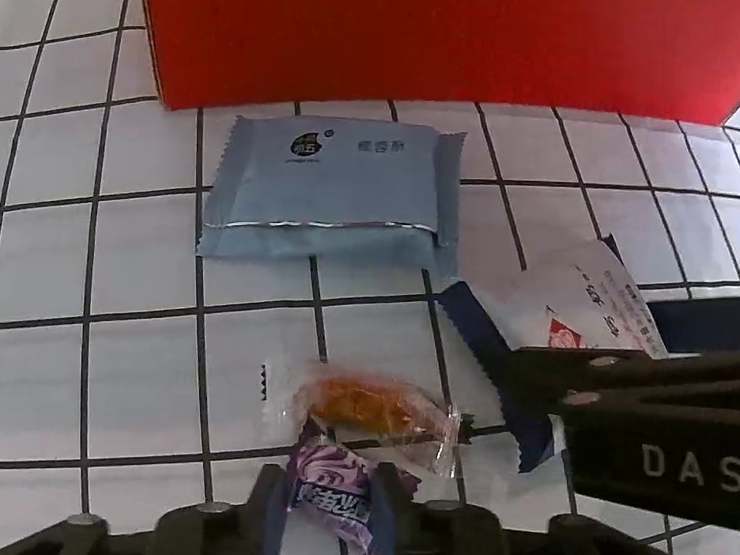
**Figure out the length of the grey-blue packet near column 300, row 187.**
8.2 centimetres.

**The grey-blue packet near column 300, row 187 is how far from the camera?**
19.1 centimetres.

